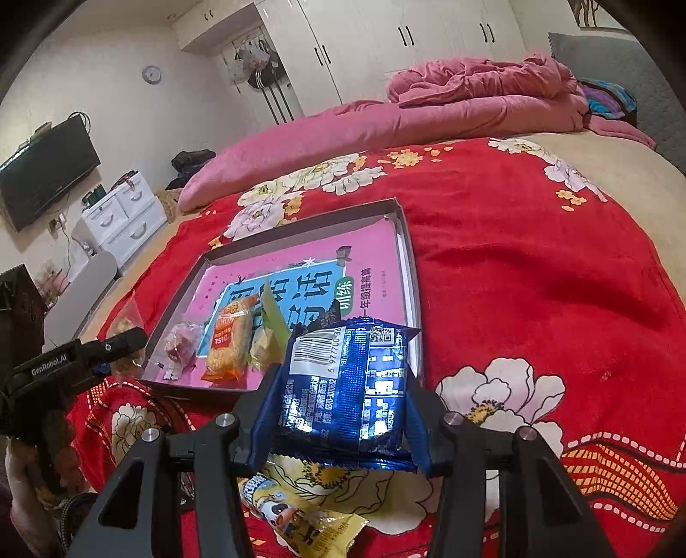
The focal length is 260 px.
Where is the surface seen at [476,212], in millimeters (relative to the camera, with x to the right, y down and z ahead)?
(150, -97, 250)

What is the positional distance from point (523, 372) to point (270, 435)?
145mm

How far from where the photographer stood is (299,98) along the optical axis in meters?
2.008

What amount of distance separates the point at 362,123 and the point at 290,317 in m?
0.573

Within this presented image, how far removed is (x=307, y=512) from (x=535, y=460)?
11.1 cm

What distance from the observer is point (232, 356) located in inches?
8.17

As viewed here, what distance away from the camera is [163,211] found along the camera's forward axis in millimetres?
1412

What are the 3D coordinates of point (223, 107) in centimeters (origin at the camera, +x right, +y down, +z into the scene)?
(-142.2, -234.6, 232.6)

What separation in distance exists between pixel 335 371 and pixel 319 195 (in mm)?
353

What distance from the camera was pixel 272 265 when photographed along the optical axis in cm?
32.5

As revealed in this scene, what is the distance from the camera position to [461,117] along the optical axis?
48.4 cm

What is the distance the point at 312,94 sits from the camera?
1.977 m

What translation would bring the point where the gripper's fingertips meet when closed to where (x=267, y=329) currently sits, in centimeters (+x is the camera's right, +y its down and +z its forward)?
(-5.6, -1.5, 6.4)

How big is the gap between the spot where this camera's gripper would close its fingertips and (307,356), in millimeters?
31

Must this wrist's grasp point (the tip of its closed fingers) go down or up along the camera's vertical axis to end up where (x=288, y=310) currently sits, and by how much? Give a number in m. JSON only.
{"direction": "up", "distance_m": 0.027}

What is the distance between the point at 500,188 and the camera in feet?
0.875

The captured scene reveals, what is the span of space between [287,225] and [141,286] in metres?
0.400

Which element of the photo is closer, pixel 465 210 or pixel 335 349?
pixel 335 349

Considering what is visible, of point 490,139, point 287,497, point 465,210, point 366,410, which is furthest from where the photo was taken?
point 490,139

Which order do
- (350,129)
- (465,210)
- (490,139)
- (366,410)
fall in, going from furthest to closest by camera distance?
(350,129) → (490,139) → (465,210) → (366,410)

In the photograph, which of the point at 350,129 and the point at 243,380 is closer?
the point at 243,380

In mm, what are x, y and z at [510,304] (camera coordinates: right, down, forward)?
(134, 3, 176)

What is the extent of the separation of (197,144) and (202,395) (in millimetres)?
2848

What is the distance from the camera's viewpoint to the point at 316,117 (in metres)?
0.661

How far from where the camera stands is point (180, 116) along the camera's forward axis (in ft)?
5.799

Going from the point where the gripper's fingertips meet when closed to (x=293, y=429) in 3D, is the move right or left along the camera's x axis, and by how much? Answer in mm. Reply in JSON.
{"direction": "left", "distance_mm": 19}

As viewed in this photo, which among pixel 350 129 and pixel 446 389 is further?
pixel 350 129
